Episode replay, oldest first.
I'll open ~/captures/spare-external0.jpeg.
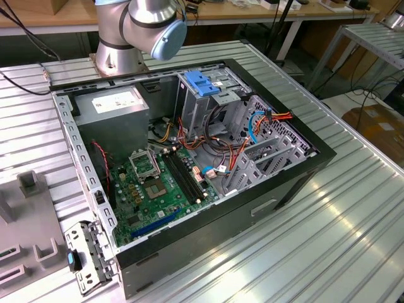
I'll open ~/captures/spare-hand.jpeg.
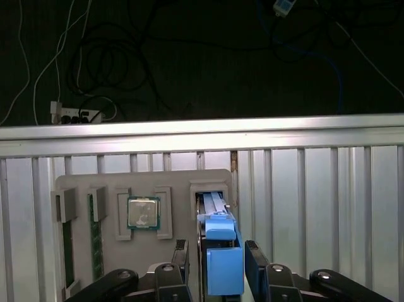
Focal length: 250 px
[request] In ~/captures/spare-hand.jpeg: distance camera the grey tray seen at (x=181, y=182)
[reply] approximately 0.289 m
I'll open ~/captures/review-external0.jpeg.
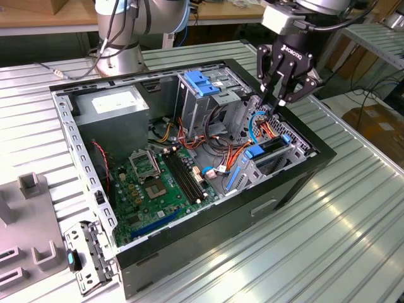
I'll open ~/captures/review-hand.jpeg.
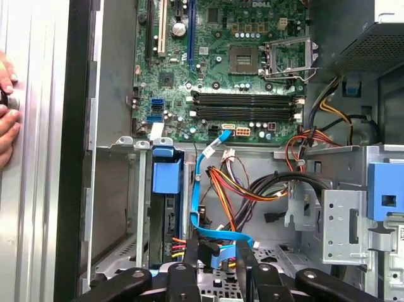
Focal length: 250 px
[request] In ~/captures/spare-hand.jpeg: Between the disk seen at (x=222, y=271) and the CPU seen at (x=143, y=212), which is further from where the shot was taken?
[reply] the CPU
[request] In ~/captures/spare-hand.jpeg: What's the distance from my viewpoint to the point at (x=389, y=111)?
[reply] approximately 1.137 m
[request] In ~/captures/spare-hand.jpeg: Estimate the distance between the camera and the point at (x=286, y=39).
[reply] approximately 1.123 m
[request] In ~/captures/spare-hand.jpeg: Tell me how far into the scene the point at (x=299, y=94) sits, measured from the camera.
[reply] approximately 1.133 m
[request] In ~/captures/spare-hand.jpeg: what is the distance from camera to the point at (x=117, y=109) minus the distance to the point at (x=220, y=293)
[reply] approximately 1.000 m
